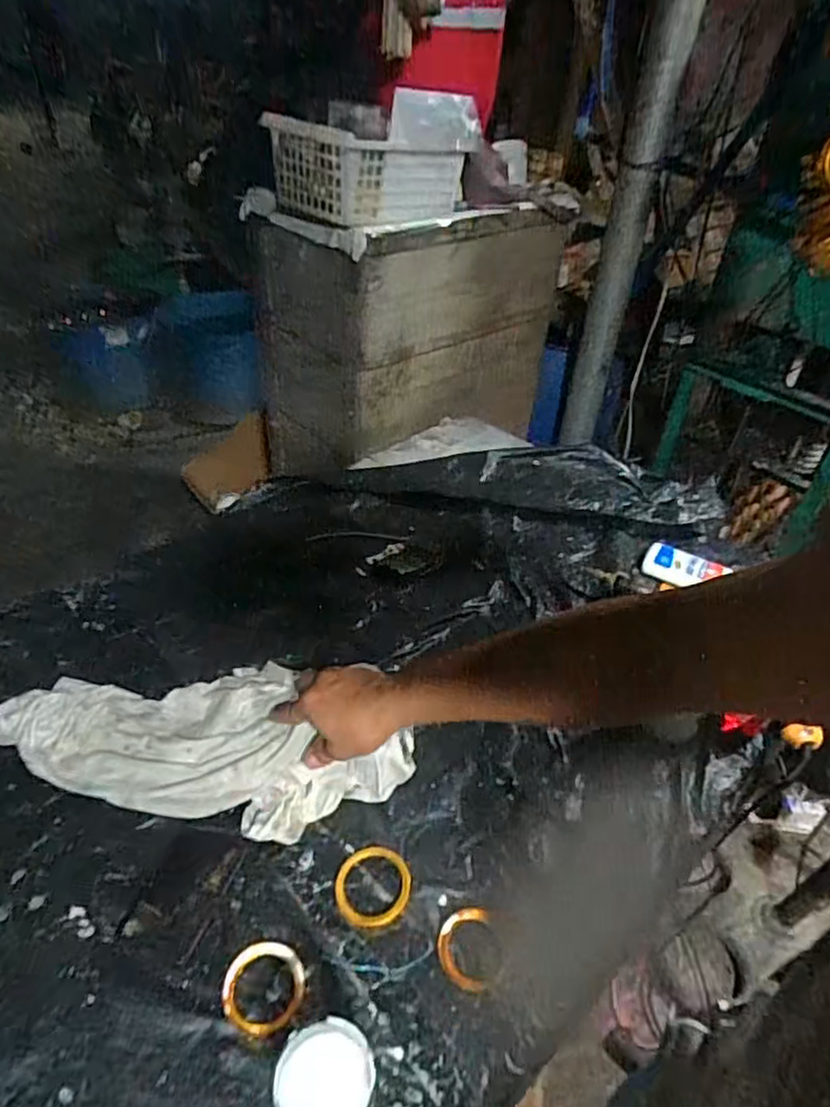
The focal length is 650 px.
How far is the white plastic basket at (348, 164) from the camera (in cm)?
117.6
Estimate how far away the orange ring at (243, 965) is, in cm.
56.8
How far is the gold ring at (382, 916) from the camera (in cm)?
64.4
